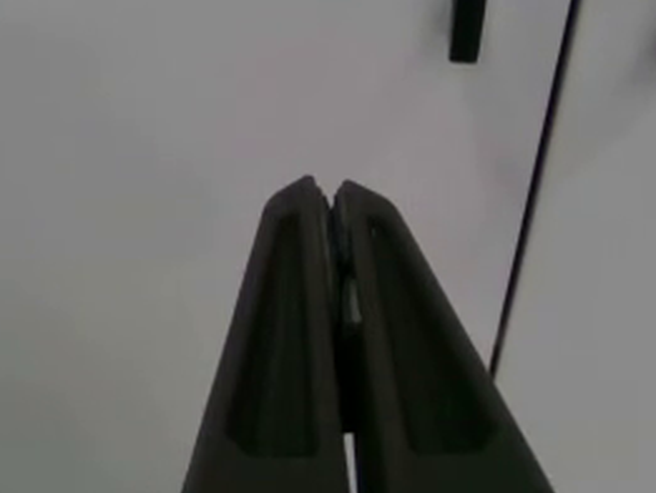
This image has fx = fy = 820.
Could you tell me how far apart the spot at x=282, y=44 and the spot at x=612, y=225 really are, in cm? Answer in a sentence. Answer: A string stretched from the spot at x=282, y=44 to the spot at x=612, y=225 would measure 15.7 cm.
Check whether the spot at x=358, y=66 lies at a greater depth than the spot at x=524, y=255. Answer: No
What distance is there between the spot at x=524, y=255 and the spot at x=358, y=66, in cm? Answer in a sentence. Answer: In the real scene, the spot at x=524, y=255 and the spot at x=358, y=66 are separated by 11.7 cm, point to point.
